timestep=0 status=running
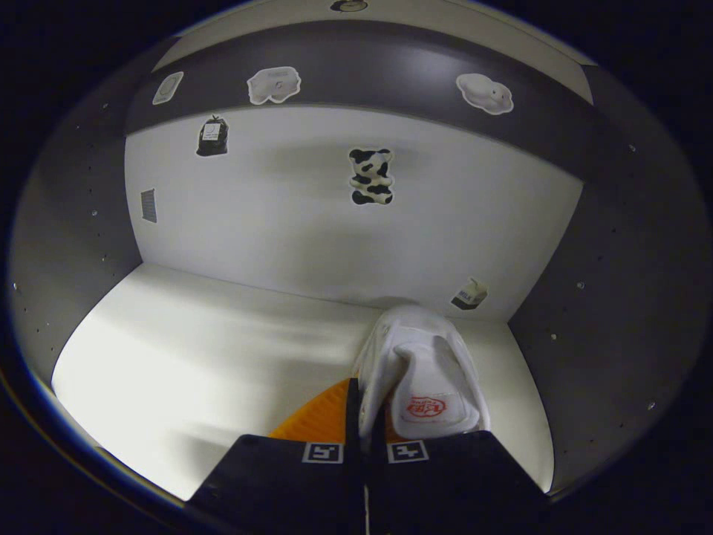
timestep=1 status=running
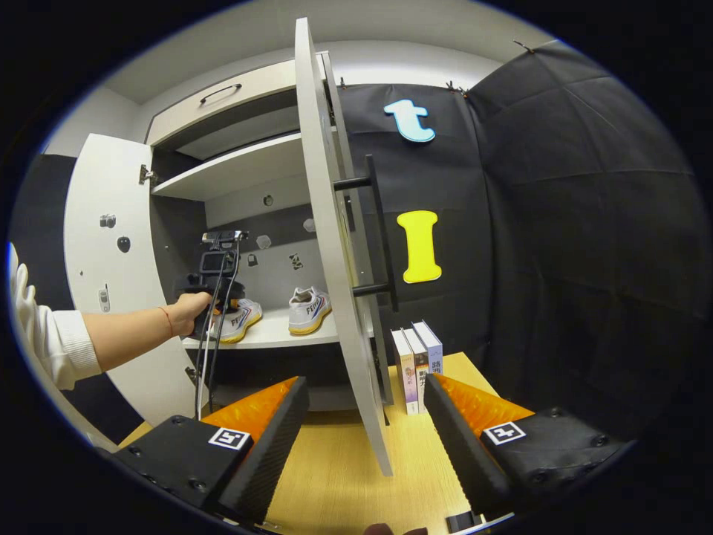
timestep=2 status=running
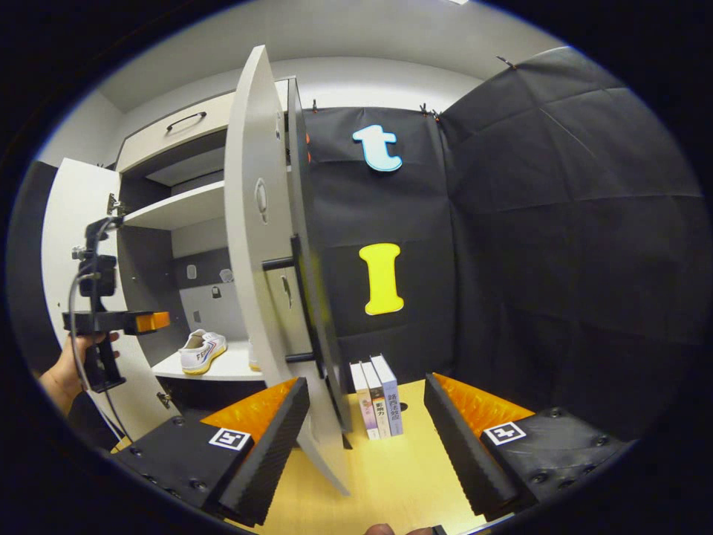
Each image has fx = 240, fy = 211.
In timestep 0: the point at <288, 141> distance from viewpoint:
6.2 inches
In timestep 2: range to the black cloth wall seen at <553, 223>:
20.0 inches
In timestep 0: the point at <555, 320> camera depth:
6.6 inches
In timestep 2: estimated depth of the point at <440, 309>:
40.5 inches
